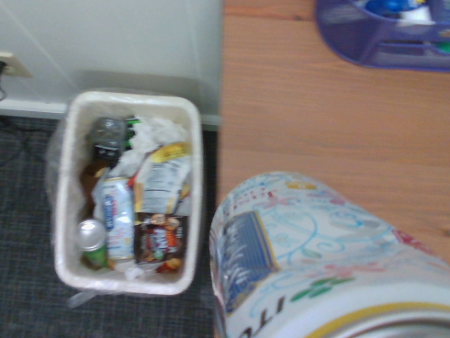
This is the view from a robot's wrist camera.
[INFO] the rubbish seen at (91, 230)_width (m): 0.04
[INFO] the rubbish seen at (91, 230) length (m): 0.08
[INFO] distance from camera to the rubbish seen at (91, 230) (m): 0.92
